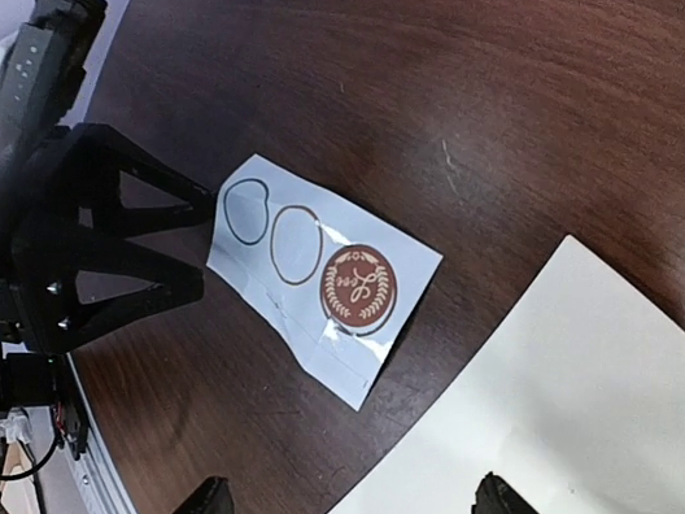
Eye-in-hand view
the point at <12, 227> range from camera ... 141 millimeters.
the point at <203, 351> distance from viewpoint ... 228 millimeters.
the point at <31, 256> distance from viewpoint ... 134 millimeters.
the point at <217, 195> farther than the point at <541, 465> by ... 119 millimeters.
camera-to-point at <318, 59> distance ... 189 millimeters.
